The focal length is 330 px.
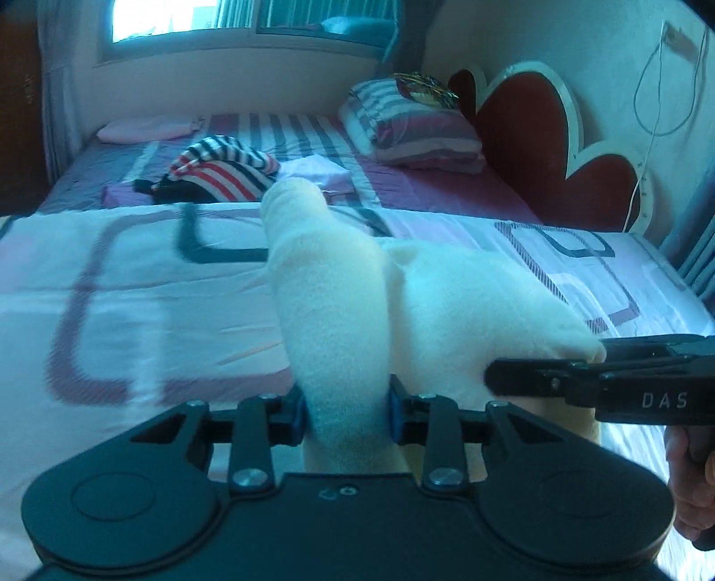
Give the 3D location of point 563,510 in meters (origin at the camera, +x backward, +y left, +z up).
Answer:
(-0.044, -0.040, -0.039)

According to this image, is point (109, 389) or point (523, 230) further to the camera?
point (523, 230)

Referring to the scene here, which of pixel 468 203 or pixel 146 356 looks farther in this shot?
pixel 468 203

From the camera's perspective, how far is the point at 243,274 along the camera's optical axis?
12.41 inches

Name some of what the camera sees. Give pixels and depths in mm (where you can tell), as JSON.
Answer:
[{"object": "window", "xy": [223, 22]}, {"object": "striped pillow", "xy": [415, 125], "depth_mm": 1188}, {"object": "red heart-shaped headboard", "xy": [536, 120], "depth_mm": 1116}, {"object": "cream knitted sock", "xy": [325, 291]}]

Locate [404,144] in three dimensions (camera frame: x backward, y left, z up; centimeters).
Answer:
(-122.2, -21.8, 63.7)

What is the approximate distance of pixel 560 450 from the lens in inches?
2.41

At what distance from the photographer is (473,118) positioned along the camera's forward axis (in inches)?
58.64

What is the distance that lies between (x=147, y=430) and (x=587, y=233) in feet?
2.683

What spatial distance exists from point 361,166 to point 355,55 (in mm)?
884

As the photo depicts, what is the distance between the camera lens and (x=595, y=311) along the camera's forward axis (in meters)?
0.403

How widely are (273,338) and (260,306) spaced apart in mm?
37

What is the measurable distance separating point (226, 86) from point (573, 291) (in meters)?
1.784

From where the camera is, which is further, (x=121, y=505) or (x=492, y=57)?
(x=492, y=57)

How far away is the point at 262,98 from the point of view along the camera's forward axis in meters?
1.509

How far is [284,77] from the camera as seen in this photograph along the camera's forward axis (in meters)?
1.460

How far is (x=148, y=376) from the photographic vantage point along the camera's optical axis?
218 mm

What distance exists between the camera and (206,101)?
1416mm
